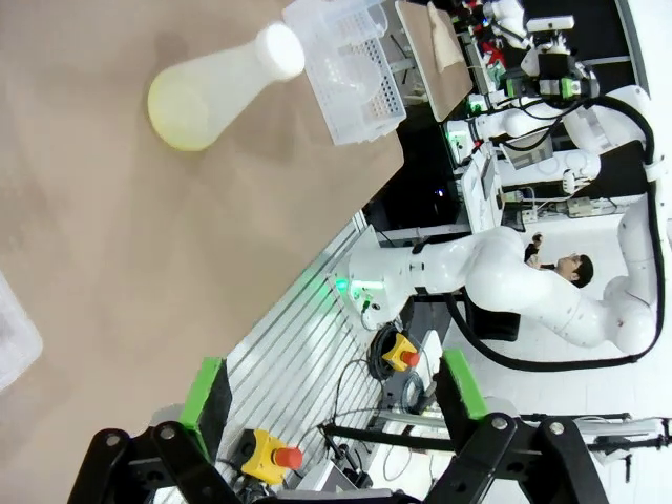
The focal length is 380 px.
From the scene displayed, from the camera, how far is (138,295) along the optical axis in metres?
0.344

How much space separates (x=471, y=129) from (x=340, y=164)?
4.194 feet

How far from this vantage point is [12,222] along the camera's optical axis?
23.9 centimetres

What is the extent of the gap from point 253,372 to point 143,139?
0.438 m

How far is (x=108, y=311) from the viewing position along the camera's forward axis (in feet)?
1.034

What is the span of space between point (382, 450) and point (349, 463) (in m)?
0.159

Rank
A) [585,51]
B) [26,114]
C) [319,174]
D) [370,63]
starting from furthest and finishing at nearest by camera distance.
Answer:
[585,51]
[370,63]
[319,174]
[26,114]

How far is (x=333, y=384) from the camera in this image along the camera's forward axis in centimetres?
83.1

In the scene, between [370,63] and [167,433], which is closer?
[167,433]

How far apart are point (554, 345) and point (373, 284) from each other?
280.7cm

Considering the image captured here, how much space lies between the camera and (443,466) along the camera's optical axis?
3.918ft

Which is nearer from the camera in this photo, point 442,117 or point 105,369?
point 105,369

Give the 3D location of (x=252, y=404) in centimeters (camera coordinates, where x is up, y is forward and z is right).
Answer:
(-26.0, 63.0, -14.6)

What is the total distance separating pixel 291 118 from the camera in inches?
22.31

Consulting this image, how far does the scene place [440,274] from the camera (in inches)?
31.14

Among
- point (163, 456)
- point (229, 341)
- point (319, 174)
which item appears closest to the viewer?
point (163, 456)

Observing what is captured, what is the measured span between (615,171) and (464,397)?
5661mm

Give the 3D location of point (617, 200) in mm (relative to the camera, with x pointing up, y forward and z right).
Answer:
(797, 4173, 3895)

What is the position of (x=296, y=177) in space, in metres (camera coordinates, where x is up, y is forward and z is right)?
(0.122, 0.569, -0.058)

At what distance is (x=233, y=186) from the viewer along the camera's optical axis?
0.463m

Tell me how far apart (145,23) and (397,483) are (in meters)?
1.184

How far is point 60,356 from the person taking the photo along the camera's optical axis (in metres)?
0.267

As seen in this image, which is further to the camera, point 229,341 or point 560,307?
point 560,307
